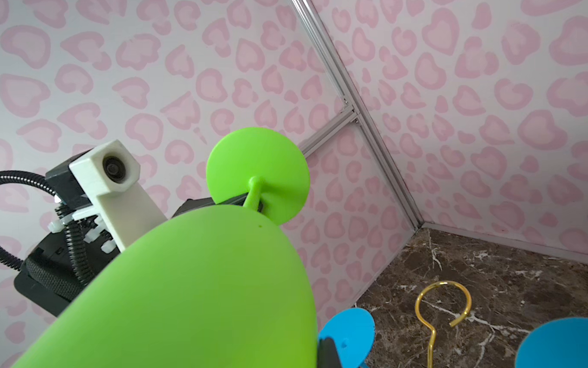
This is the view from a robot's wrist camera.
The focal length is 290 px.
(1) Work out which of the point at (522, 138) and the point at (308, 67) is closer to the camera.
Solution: The point at (522, 138).
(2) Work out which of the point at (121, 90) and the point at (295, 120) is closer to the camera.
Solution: The point at (121, 90).
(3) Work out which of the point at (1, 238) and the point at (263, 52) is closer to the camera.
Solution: The point at (1, 238).
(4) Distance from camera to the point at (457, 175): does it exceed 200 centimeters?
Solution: No.
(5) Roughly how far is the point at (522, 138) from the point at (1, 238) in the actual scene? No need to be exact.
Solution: 97 centimeters.
